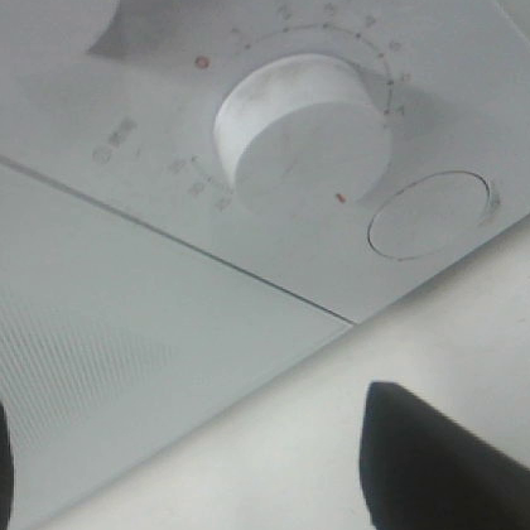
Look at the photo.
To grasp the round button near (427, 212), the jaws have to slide right.
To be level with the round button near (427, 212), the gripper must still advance 0.07 metres.
